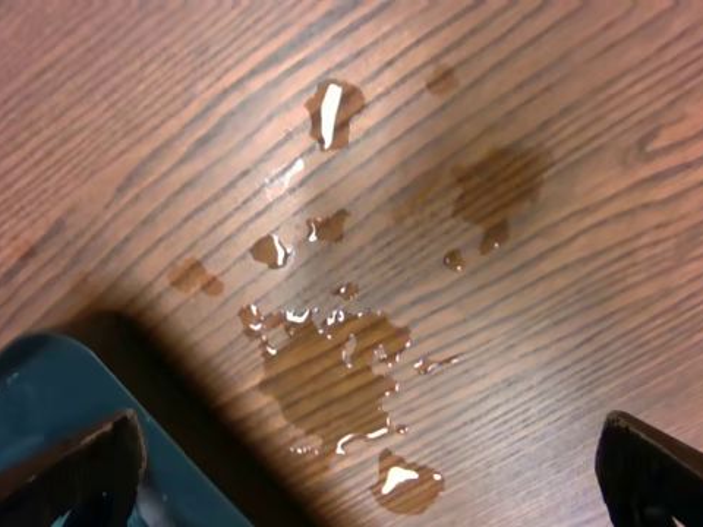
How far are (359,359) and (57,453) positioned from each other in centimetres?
17.3

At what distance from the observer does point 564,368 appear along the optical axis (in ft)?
0.76

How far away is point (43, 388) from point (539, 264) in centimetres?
26.0

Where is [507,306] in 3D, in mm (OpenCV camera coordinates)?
(75, 21, 226)

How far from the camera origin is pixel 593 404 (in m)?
0.24

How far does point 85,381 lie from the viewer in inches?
9.81

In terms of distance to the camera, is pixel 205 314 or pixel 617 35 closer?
pixel 617 35

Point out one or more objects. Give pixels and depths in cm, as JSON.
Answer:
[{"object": "puddle", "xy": [330, 372], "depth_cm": 24.2}]

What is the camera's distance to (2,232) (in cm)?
23.5

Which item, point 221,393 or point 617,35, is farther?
point 221,393

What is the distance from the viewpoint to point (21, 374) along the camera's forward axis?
250 mm

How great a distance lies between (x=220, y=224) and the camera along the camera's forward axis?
226 millimetres

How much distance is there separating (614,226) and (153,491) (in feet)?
0.90

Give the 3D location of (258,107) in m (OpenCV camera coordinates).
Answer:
(-0.041, -0.069, 0.210)

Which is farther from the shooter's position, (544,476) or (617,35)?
(544,476)

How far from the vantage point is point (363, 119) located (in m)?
0.21

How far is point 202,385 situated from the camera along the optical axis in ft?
0.82

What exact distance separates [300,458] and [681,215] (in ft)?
0.73
